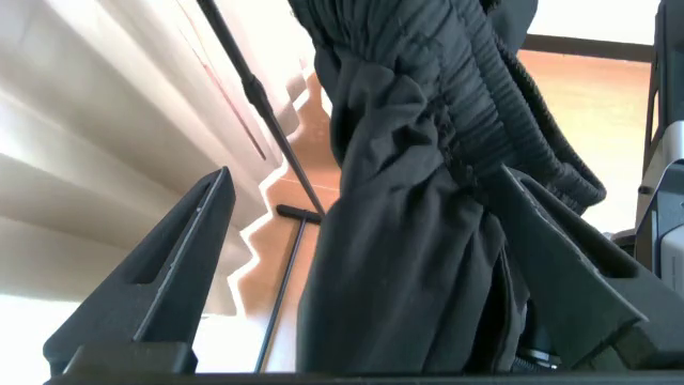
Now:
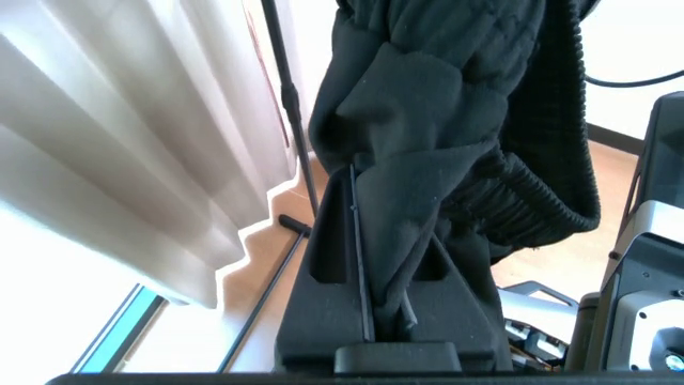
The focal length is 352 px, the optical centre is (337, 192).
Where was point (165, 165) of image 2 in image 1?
[142, 191]
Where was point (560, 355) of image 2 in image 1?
hidden
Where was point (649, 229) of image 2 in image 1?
[681, 155]
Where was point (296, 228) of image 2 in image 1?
[296, 215]
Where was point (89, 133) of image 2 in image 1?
[45, 183]
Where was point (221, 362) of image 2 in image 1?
[256, 362]
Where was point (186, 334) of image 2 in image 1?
[214, 345]
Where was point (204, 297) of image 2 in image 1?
[222, 308]
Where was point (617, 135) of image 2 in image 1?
[602, 42]
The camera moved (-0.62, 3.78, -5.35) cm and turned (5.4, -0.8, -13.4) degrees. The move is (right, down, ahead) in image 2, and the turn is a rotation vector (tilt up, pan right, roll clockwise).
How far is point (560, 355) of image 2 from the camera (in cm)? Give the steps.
In image 1: hidden, so can't triangulate
Estimated depth: about 99.0 cm
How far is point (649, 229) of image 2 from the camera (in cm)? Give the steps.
In image 1: (681, 155)
Lens distortion: small
Corrected for the turn = (681, 155) rotated by (-5.4, 0.8, 13.4) degrees = (688, 270)
Shift in y = 270 - 229 = 41 px
Pixels from centre = 270 - 192 = 78 px
Depth = (focal length * move down - pixels from centre * move ahead) / shift = (352 * 3.78 - 78 * (-5.35)) / 41 = (1330.56 - (-417.3)) / 41 = 1747.86 / 41 = 42.6 cm
